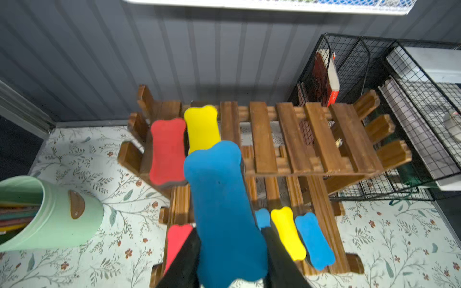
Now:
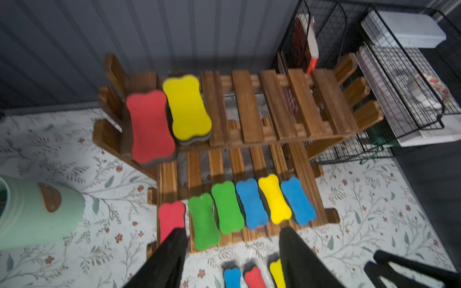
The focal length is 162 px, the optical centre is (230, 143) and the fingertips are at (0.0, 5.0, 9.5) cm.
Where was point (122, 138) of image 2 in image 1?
[143, 158]
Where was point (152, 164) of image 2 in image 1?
[167, 186]
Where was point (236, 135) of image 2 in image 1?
[250, 163]
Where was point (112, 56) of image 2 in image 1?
[144, 87]
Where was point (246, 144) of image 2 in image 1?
[259, 174]
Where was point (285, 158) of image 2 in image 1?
[301, 190]
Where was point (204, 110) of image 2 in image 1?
[220, 138]
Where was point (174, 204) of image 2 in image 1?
[183, 226]
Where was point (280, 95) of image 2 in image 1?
[296, 127]
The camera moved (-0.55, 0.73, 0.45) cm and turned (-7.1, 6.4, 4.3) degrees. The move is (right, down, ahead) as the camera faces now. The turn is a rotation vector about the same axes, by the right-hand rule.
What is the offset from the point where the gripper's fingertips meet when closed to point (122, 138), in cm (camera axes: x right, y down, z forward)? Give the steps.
In image 1: (143, 158)
Lens distortion: small
With the camera's turn undone = (143, 158) rotated by (7.1, -6.4, -4.3) degrees = (120, 146)
Shift in y = 146 - 138 = 8 px, too small to triangulate
Estimated depth ~ 16.3 cm
Right of the camera = (x - centre x) * depth / focal length = (122 - 230) * 16.3 / 162 = -10.9 cm
Down from the camera = (y - centre y) * depth / focal length = (138 - 143) * 16.3 / 162 = -0.5 cm
From the fingertips = (right, down, depth) - fingertips = (-10.9, -0.5, 16.3) - (0.0, 5.0, 9.5) = (-10.9, -5.5, 6.8) cm
Would the fingertips close on that exact spot? no
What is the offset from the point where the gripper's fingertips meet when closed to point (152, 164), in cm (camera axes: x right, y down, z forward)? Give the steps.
In image 1: (167, 186)
Lens distortion: small
With the camera's turn undone = (167, 186) rotated by (7.1, -6.4, -4.3) degrees = (150, 172)
Shift in y = 172 - 164 = 8 px, too small to triangulate
Estimated depth ~ 14.9 cm
Right of the camera ~ -7.1 cm
Down from the camera ~ 1.8 cm
From the fingertips = (right, down, depth) - fingertips = (-7.1, 1.8, 14.9) - (0.0, 5.0, 9.5) = (-7.1, -3.2, 5.4) cm
Would the fingertips close on that exact spot? no
